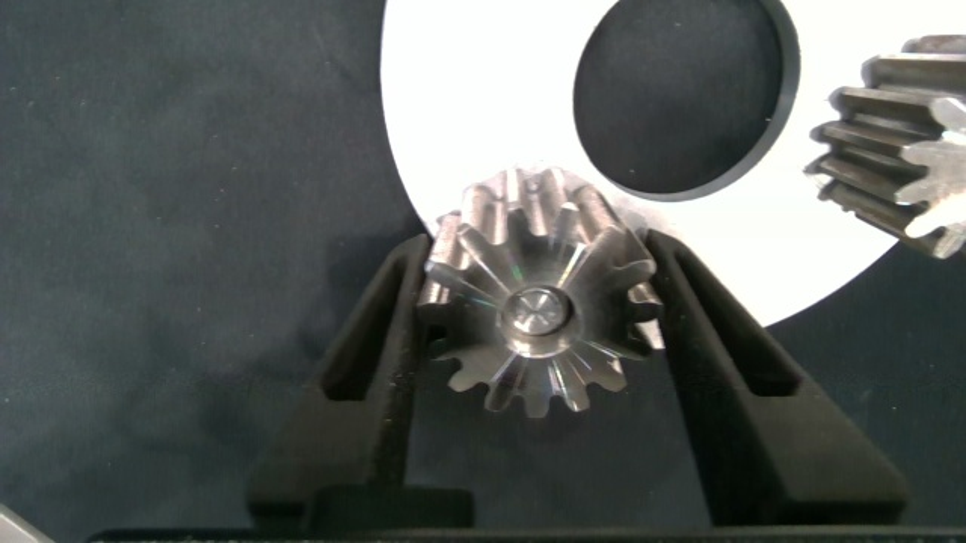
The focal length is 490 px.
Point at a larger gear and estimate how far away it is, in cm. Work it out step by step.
Pixel: (538, 314)
Edge pixels: (494, 180), (583, 408)
Apparent size = sqrt((583 - 494)^2 + (408 - 180)^2) = 245 px
True size ≈ 5.6 cm
Distance from the camera = focal length * true size / apparent size = 490 * 5.6 / 245 = 11.2 cm
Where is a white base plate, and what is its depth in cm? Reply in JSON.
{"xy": [498, 91], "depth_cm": 11.3}
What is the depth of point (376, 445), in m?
0.07
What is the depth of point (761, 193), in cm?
12.0
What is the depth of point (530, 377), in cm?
10.6
